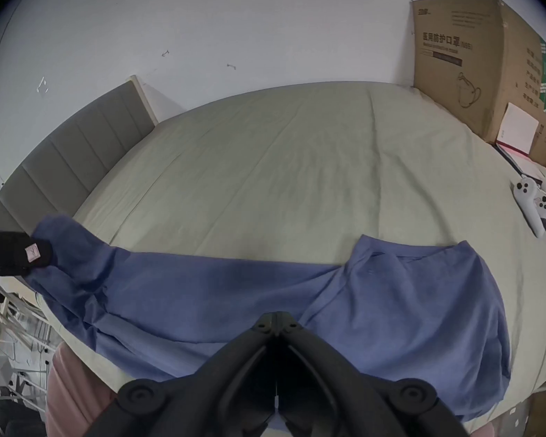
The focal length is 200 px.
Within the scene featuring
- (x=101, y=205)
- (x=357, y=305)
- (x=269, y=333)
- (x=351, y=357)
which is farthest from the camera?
(x=101, y=205)

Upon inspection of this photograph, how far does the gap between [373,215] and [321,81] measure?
910 mm

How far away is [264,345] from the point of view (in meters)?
0.07

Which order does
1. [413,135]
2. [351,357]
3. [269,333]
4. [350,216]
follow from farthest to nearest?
[413,135]
[350,216]
[351,357]
[269,333]

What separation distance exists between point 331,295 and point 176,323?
0.16m

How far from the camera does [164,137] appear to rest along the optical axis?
0.71 meters

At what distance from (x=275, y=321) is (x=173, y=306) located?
15.7cm

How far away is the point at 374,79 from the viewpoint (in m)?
0.75

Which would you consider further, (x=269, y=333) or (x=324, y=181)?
(x=324, y=181)

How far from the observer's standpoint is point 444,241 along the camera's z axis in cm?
18.5

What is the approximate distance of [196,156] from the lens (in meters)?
0.47

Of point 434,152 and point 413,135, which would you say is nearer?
point 434,152

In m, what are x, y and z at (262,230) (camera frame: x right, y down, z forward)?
(-0.014, 0.015, 0.259)

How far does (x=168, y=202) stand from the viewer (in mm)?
358

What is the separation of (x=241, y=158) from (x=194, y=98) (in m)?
0.88

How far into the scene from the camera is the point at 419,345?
0.10 m

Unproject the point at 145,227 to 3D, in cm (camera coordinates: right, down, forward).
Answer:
(-24.1, 1.4, 32.4)

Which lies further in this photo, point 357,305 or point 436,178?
point 436,178

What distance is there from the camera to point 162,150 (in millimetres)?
594

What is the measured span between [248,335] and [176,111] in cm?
131.4

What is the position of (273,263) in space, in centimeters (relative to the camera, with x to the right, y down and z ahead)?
(0.1, 5.0, 21.7)

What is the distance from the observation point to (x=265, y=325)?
87 millimetres

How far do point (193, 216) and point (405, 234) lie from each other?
31.4 cm
